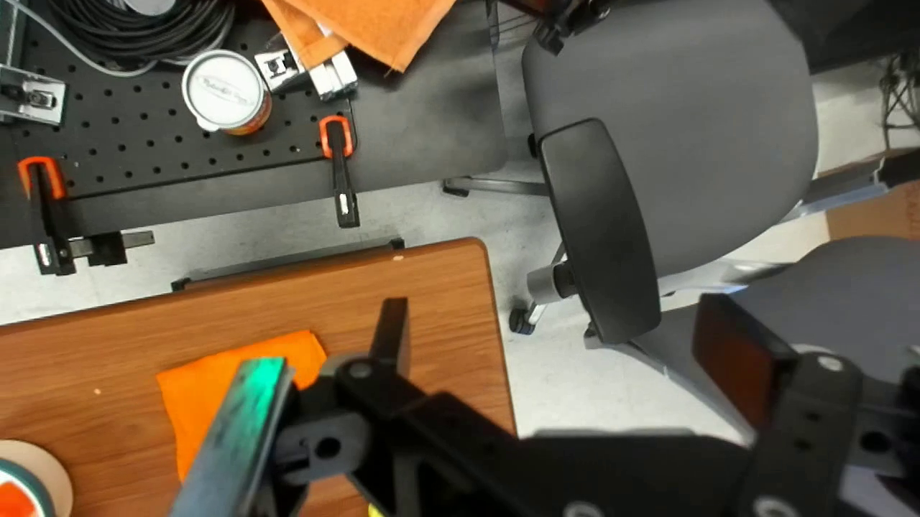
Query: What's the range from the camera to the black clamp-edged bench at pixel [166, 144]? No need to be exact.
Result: 50cm.
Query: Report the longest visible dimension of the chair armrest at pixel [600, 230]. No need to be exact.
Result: 24cm.
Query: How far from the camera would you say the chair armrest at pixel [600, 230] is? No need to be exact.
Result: 55cm.
